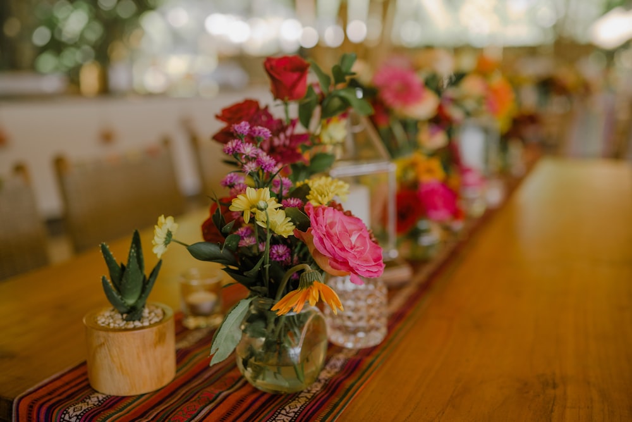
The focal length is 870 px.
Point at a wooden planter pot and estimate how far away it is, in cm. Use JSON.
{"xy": [131, 355], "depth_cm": 88.4}
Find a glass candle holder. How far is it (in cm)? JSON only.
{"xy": [358, 312], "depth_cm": 103.2}
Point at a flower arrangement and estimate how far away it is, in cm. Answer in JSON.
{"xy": [282, 209], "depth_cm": 84.7}
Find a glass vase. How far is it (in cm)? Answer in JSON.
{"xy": [281, 347], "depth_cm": 88.1}
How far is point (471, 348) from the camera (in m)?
1.021
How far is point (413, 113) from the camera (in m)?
1.408
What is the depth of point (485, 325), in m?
1.091
